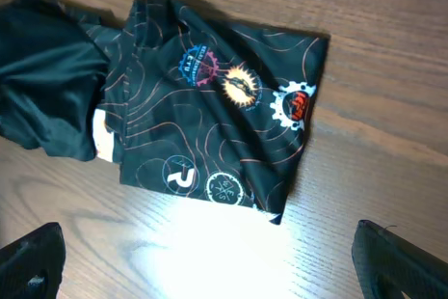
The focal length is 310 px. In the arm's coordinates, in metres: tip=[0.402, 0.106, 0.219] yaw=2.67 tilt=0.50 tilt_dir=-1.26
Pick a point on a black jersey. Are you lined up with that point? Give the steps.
Black jersey: pixel (203, 95)
Spot straight below the gripper: (290, 152)
Offset right in the picture ≈ -0.084 m
Offset up in the picture ≈ 0.054 m
Picture right, in the arm's axes = (cos(yaw), sin(yaw)) = (cos(2.67), sin(2.67)) = (-0.891, 0.454)
Picture up, in the arm's axes = (-sin(yaw), cos(yaw)) = (-0.454, -0.891)
Move = offset right × picture right + offset up × picture up = -0.084 × (-0.891, 0.454) + 0.054 × (-0.454, -0.891) = (0.050, -0.086) m
Goal = tip + move = (0.402, 0.106) + (0.050, -0.086) = (0.452, 0.020) m
Distance to move = √(0.050² + (-0.086)²) = 0.099 m
Lined up (within 0.02 m)? 0.099 ≥ 0.02, so no
